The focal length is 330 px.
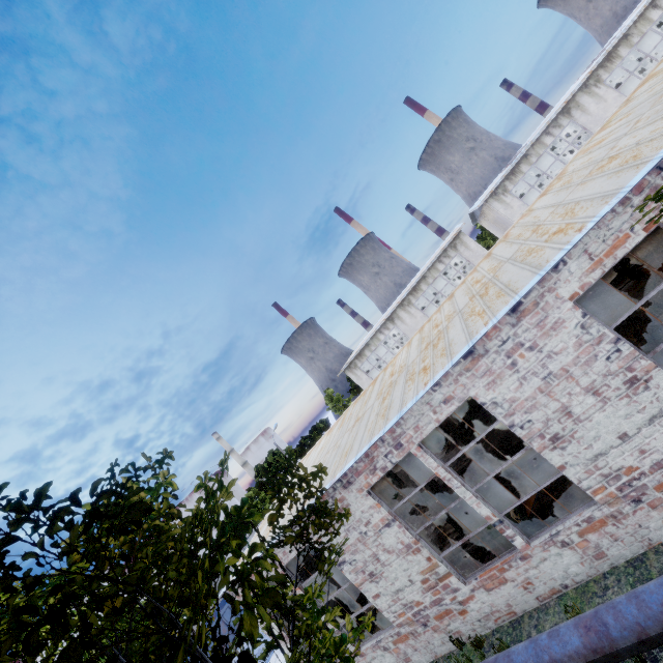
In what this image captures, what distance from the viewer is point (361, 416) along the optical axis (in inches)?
439

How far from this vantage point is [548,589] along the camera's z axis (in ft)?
23.7

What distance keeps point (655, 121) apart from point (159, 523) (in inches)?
445

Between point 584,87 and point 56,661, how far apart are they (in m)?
32.9

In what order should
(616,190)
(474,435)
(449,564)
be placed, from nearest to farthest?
1. (616,190)
2. (449,564)
3. (474,435)

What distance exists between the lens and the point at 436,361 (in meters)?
7.95

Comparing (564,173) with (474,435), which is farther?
(474,435)

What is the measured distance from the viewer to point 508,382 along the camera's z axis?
6.68 metres

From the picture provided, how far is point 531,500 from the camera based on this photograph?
330 inches

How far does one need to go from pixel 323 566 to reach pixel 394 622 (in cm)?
473

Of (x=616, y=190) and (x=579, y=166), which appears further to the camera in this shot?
(x=579, y=166)

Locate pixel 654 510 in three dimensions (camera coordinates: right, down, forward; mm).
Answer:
(6035, 3342, 6199)

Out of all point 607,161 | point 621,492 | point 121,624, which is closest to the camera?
point 621,492

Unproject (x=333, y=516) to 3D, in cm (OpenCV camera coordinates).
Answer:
(3, 355, 636)

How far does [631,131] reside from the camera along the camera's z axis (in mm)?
7145

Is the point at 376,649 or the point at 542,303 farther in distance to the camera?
the point at 376,649

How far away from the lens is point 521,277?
268 inches

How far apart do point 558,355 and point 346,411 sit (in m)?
9.65

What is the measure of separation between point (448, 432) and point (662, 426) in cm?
1357

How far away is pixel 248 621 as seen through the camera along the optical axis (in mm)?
2828

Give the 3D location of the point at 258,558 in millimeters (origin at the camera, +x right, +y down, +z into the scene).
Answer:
(-836, 2602, 3793)

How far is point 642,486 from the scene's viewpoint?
6.19 m

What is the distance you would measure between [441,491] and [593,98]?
27.2 meters
